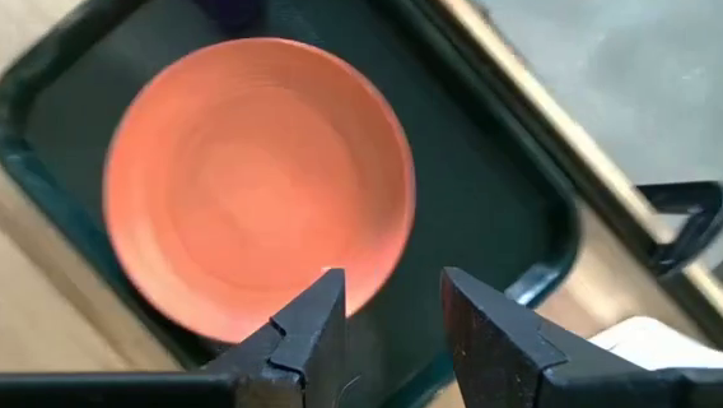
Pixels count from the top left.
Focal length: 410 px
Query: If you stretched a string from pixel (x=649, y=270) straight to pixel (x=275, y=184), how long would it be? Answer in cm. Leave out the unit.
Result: 35.2
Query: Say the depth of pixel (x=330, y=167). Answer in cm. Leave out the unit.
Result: 36.7
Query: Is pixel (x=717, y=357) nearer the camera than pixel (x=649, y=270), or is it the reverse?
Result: pixel (x=717, y=357)
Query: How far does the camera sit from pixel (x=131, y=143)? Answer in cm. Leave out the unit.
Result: 34.0
